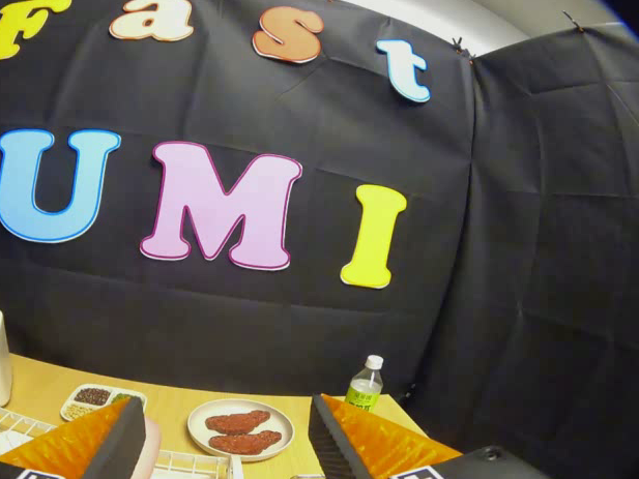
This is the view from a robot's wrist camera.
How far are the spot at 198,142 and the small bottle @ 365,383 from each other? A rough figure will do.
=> 656 mm
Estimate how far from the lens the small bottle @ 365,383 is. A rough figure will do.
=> 545 mm
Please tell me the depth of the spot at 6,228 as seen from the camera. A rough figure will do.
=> 515 mm
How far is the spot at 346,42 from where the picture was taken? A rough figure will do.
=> 838 mm
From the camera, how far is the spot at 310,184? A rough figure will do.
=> 802 mm
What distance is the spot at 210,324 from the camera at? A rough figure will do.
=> 717 mm
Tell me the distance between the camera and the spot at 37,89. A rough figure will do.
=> 520 mm
